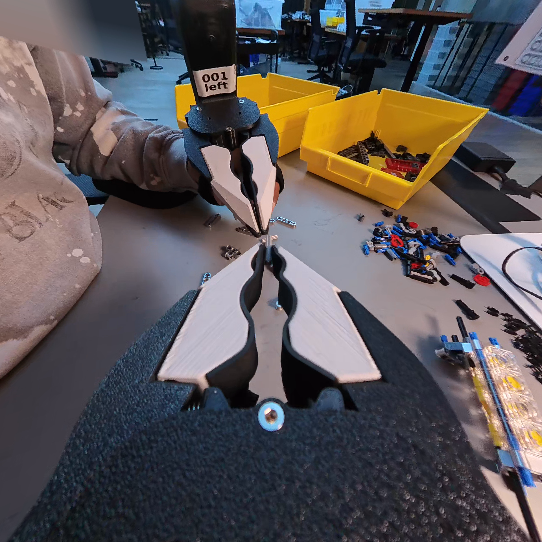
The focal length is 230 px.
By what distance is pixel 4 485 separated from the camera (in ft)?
0.468

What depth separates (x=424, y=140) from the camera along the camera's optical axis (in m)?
0.508

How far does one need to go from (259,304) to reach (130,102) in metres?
4.087

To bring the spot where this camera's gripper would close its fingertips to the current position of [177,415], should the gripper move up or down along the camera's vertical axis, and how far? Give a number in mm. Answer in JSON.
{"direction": "down", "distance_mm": 48}

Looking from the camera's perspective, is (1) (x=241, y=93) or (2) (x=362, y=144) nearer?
(2) (x=362, y=144)

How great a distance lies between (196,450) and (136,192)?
404mm

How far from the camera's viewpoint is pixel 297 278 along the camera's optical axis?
104mm

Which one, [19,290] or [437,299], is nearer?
[19,290]

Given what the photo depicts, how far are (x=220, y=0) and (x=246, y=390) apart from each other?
0.939ft

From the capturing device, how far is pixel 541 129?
3050mm

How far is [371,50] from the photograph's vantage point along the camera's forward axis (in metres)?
2.843

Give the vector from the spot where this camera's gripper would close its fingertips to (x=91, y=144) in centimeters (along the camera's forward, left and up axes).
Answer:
(17.0, 25.4, 16.5)

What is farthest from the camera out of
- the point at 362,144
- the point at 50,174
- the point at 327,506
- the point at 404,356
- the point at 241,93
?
the point at 241,93

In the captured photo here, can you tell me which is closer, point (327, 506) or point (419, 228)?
point (327, 506)

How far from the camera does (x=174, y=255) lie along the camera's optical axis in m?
0.282

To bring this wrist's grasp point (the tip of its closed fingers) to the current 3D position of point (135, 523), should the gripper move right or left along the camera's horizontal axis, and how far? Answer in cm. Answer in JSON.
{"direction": "left", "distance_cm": 2.3}

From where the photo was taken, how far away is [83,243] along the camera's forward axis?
0.815 ft

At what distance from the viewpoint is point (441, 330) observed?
9.01 inches

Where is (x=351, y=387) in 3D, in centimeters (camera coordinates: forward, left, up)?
(6.2, -2.2, -3.2)

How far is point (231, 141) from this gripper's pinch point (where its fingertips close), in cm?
14.2

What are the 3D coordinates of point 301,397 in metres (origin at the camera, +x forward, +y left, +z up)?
(0.182, -0.025, -0.101)

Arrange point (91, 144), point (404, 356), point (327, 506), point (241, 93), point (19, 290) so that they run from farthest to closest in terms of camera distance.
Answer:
point (241, 93)
point (91, 144)
point (19, 290)
point (404, 356)
point (327, 506)

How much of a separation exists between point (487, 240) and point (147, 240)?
0.468 m

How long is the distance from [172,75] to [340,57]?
312.4cm

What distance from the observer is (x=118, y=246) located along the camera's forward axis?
289mm

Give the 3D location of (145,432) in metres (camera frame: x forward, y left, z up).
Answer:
(0.050, 0.027, -0.035)

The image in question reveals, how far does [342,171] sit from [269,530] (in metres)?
0.421
